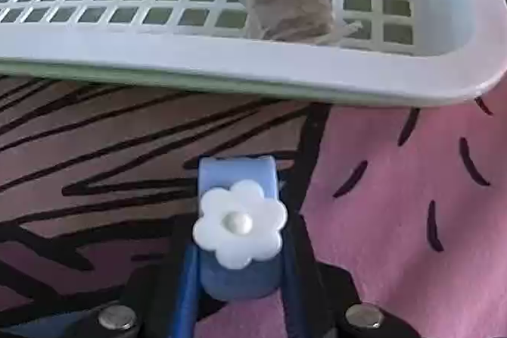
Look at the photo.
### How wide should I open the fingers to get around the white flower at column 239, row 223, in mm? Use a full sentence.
In reality, the white flower at column 239, row 223 is 19 mm wide.

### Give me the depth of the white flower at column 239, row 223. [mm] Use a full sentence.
The estimated depth of the white flower at column 239, row 223 from the camera is 106 mm.

